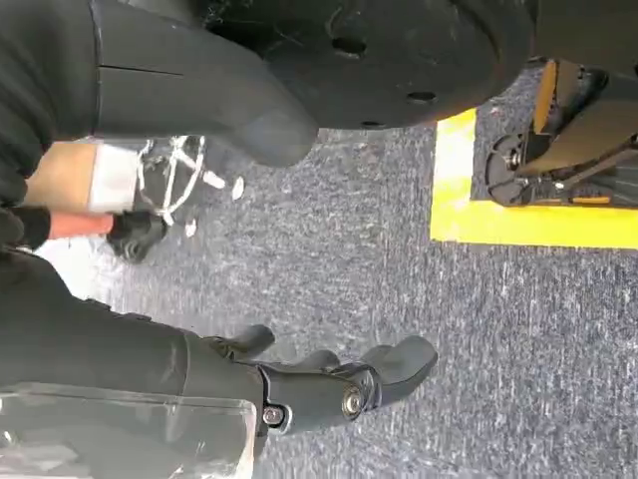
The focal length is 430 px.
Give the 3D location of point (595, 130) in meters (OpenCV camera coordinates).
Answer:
(0.187, -0.074, 0.289)

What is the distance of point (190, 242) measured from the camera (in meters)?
1.07

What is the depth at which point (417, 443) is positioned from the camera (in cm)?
65.2

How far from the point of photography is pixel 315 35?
0.295 ft

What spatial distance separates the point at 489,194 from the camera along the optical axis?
23.50 inches

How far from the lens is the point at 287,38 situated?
9.0 cm

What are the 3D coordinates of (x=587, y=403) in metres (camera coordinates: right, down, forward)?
(0.321, 0.196, 0.509)

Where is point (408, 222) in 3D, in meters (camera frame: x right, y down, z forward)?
(0.141, -0.028, 0.683)

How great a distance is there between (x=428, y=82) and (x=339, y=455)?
2.512ft

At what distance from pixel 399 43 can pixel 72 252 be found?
1717 millimetres

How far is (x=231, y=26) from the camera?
88mm

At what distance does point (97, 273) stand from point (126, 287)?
206 mm

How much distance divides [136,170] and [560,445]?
1.17m

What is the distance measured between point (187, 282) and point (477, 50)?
1058mm

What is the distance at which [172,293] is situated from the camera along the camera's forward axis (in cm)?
112.1

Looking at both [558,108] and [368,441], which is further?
[368,441]

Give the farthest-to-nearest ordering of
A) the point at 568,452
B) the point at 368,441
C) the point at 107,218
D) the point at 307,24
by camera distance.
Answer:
the point at 107,218 → the point at 368,441 → the point at 568,452 → the point at 307,24

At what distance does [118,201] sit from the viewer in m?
1.23

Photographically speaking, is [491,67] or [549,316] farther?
[549,316]

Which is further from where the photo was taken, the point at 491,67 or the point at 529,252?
the point at 529,252

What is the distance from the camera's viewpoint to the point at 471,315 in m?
0.61

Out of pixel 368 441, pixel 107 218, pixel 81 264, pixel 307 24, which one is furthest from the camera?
pixel 81 264

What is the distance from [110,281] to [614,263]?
4.340 ft
